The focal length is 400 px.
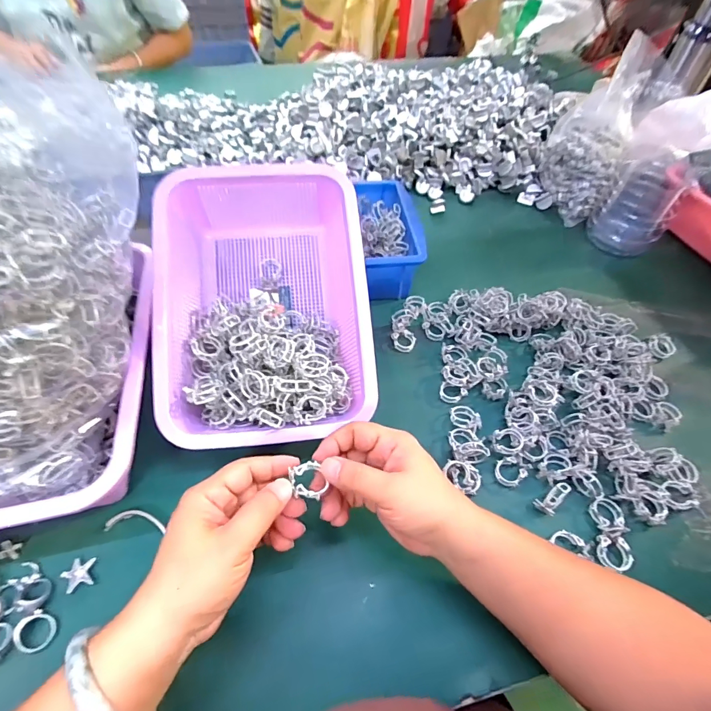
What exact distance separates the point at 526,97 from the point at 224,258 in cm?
63.4

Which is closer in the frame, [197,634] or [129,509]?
[197,634]

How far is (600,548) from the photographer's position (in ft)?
1.120

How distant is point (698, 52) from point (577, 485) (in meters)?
0.724

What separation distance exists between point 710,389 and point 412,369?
33.5 cm

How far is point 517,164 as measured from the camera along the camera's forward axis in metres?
0.675

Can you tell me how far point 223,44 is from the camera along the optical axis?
2.154 m

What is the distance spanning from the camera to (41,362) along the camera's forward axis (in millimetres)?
268

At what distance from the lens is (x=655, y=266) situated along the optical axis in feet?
1.940

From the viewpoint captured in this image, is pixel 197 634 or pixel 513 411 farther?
pixel 513 411

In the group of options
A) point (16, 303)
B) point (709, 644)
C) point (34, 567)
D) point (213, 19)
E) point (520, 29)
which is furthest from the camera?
point (213, 19)

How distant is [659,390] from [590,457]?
14.4 cm

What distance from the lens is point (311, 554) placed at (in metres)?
0.338

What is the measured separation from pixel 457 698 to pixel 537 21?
2.423 meters

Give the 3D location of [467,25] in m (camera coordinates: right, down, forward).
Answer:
(0.588, -1.741, 2.116)

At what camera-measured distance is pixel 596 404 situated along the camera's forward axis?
415mm

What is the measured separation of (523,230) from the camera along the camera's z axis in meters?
0.630

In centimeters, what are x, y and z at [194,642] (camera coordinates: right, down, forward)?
(-9.4, 16.8, 23.5)

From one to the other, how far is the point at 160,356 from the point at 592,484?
406 millimetres

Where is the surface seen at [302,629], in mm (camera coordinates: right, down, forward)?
(-42, 216, 316)

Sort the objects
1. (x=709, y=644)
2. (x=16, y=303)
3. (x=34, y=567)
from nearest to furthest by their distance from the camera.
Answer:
(x=16, y=303), (x=709, y=644), (x=34, y=567)

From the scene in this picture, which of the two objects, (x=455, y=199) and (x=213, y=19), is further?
(x=213, y=19)

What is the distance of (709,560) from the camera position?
348mm
